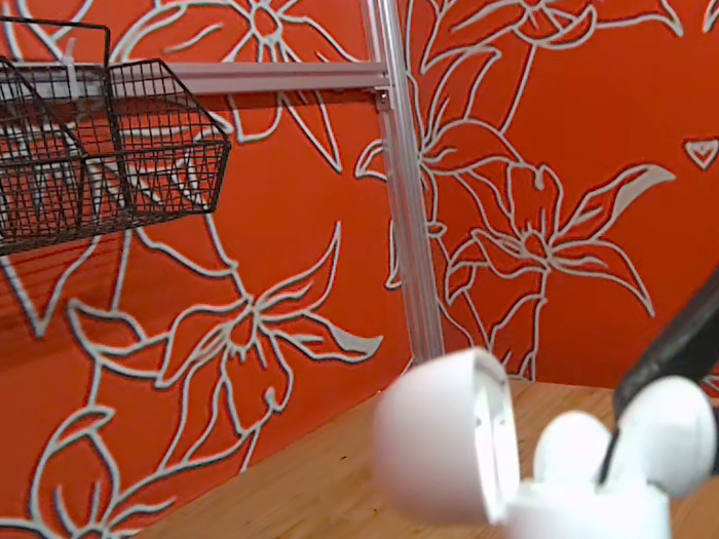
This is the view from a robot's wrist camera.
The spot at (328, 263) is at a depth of 0.95 m.
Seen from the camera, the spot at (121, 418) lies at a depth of 0.78 m.
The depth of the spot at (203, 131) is 0.80 m.
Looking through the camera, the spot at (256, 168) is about 0.87 m away.
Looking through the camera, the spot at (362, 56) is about 0.98 m away.
